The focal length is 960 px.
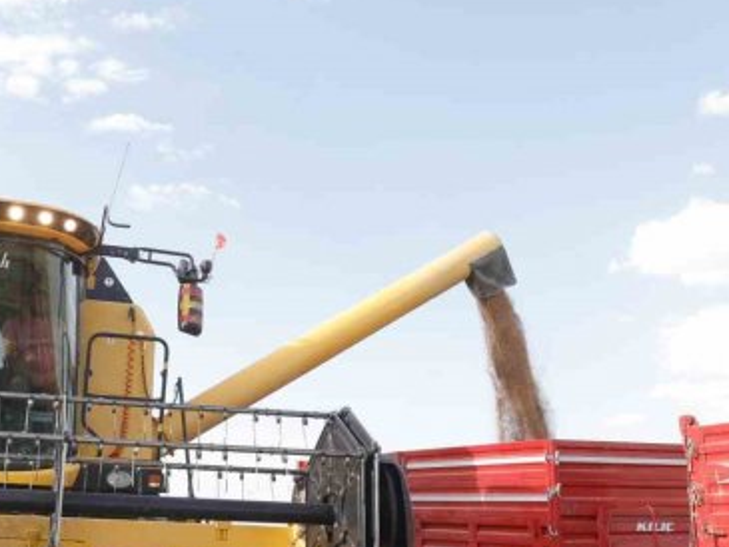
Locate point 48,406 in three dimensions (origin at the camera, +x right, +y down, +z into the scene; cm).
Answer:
(-192, 81, 562)

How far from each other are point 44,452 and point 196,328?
5.10ft

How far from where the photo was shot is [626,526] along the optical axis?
7073 millimetres

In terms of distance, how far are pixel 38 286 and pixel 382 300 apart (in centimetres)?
549

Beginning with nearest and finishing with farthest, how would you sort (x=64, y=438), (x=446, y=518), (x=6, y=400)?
(x=64, y=438)
(x=6, y=400)
(x=446, y=518)

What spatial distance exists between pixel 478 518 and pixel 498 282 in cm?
447

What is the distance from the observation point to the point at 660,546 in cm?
717

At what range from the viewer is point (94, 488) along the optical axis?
5530 millimetres

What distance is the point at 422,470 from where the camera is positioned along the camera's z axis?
898 centimetres

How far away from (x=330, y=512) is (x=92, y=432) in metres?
2.05

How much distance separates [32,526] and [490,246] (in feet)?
25.6

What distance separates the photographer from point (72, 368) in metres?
5.97

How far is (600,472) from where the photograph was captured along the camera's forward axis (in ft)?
23.4

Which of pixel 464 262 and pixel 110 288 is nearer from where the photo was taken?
pixel 110 288

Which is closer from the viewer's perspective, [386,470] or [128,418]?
[386,470]

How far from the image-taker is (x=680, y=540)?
7256 millimetres

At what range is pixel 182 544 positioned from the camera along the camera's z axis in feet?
16.9

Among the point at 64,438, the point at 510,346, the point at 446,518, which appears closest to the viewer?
the point at 64,438

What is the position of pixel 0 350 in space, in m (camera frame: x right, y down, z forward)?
(-2.23, 0.48, 5.64)

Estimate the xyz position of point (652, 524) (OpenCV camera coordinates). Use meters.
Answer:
(2.02, 1.79, 7.18)

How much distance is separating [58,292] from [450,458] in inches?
159

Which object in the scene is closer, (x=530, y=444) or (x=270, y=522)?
(x=270, y=522)

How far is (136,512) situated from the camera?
14.6 feet
